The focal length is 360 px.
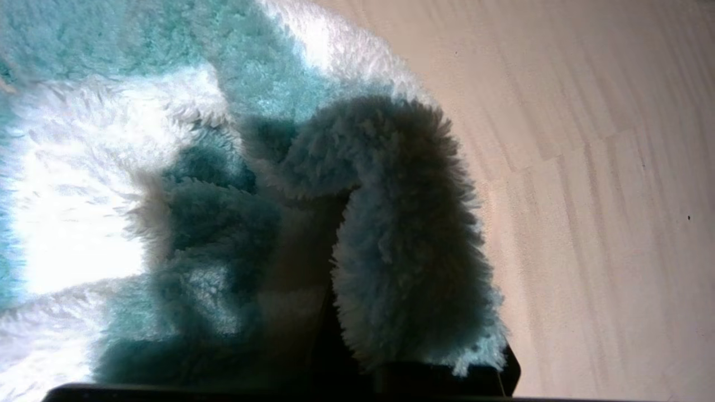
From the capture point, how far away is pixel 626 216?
19.7 cm

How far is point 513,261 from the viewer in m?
0.18

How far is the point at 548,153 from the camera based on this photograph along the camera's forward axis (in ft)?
0.60

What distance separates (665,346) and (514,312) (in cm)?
10.6

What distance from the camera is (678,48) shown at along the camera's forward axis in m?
0.21

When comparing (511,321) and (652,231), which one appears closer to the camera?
(511,321)

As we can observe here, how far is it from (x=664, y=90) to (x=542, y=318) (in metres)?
0.15

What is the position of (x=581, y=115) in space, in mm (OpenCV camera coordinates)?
(119, -47, 190)

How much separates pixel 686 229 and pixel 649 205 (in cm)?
3.3

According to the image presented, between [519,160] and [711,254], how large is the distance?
0.15 metres

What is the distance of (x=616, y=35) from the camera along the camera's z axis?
0.652 feet

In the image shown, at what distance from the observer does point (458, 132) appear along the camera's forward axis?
16.9cm

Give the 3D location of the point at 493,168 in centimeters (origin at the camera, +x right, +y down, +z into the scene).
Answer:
(6.6, -1.7, 17.4)

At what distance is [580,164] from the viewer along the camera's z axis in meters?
0.19

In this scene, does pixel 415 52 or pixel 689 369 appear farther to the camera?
pixel 689 369

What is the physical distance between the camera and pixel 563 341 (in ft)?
0.60
